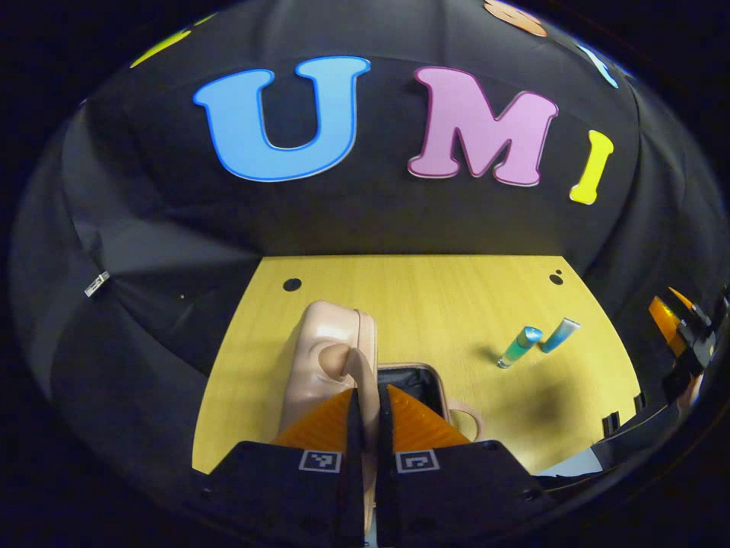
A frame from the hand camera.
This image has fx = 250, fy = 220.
(1) Distance of pixel (450,156) from camera < 30 cm? (Y/N)
Solution: N.
(2) Under 100 cm from the camera, pixel (419,323)? (Y/N)
Solution: Y.
(3) Please report the distance between the lens and pixel (225,358).
Solution: 48.8 cm.
(4) depth of pixel (379,246)
Solution: 70.3 cm.
